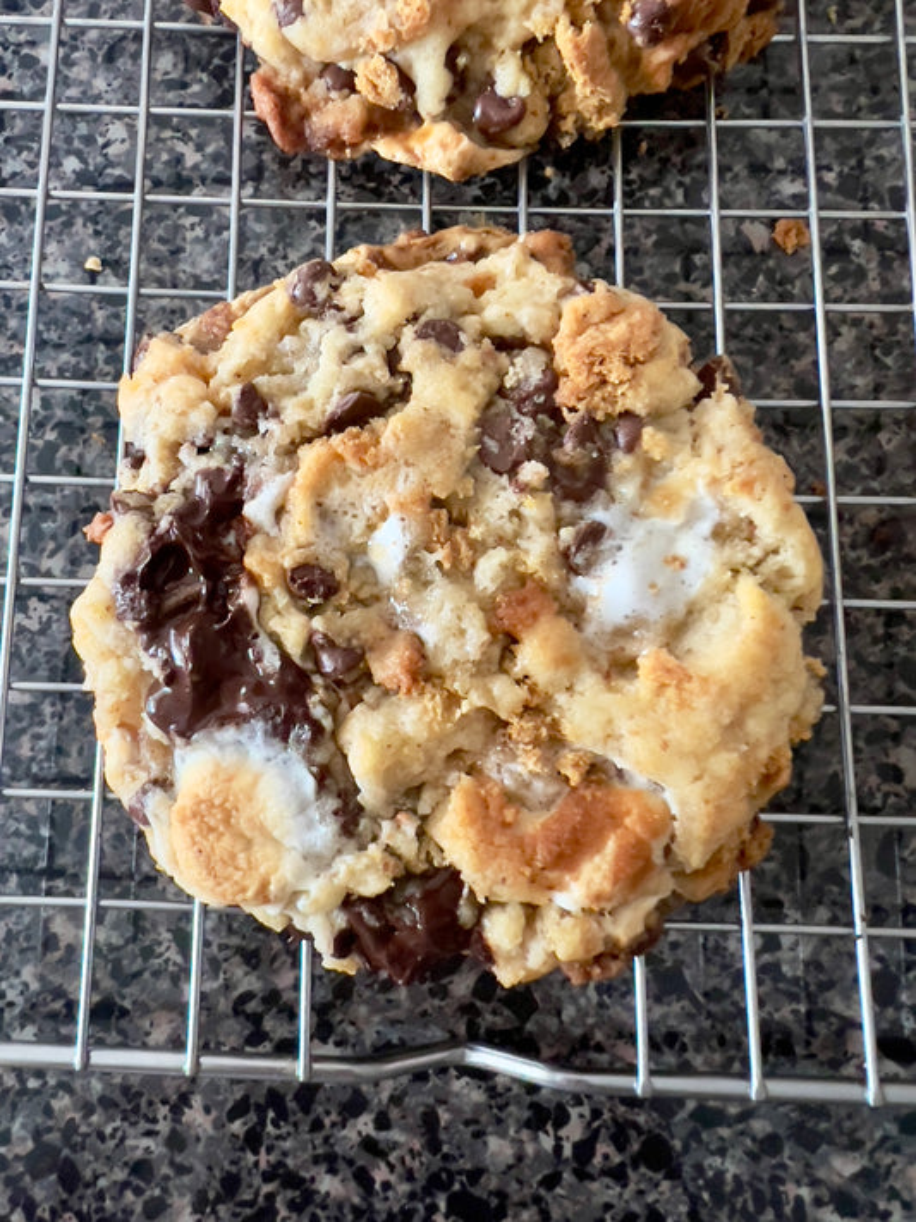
Prompt: So how far away from us is the cookie seen at (449,609) in this picture?
Response: 25.9 cm

Prompt: So how far away from us is the melted marshmallow seen at (275,788) in this picture?
Response: 25.8 cm

Prompt: So how far away from us is the melted chocolate seen at (207,623) in this picture?
Response: 26.0 cm

Prompt: how wide is the cookie seen at (449,609), more than 20 cm?
Response: nope

Prompt: how far away is the cookie seen at (449,609) from the melted marshmallow seen at (275,788)
Response: 3.3 cm

